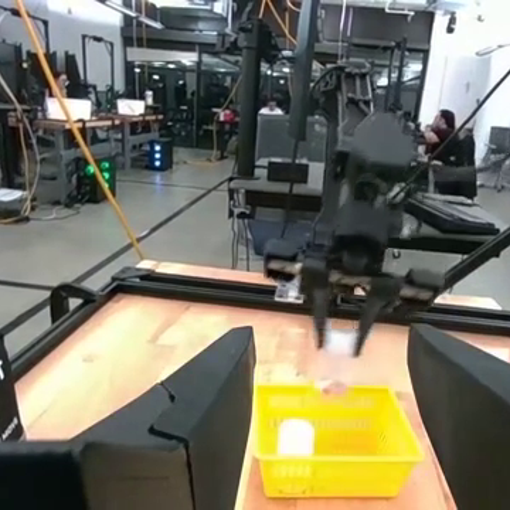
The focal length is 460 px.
Operator: the yellow tray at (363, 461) less than 63 centimeters from the end effector fingertips
Yes or no?
Robot: yes
